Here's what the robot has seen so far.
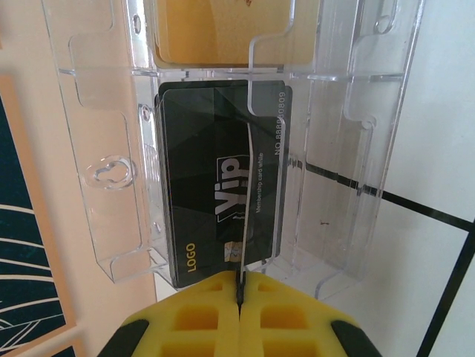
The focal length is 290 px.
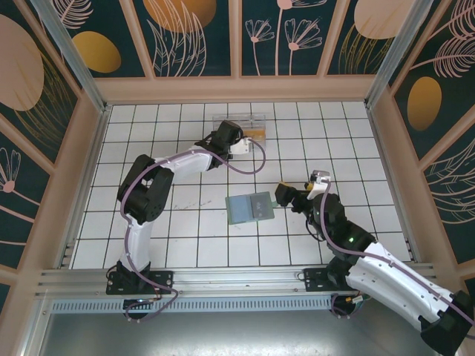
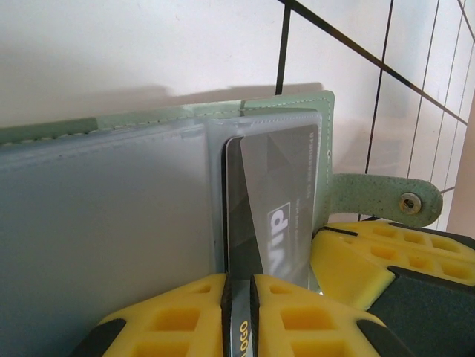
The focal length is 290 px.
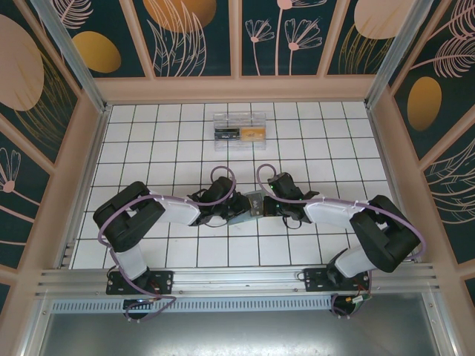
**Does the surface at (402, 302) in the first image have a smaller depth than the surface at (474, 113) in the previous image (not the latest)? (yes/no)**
Yes

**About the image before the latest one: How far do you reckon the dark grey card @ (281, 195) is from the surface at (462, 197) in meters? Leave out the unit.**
0.525

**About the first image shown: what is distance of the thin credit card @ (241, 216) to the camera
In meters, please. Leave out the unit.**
0.129

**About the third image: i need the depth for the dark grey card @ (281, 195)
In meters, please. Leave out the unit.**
0.104

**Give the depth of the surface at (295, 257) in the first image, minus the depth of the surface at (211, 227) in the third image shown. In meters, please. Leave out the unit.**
0.093

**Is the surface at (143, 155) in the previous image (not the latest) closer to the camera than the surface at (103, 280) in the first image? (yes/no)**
Yes

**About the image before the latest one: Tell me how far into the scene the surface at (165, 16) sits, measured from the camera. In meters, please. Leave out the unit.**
0.073

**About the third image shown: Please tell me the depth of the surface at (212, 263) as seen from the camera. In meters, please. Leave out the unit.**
0.089

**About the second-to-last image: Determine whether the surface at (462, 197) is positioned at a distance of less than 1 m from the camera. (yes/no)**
Yes

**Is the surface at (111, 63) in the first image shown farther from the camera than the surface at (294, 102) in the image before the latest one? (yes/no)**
Yes

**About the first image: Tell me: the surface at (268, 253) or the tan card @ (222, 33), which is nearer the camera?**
tan card @ (222, 33)

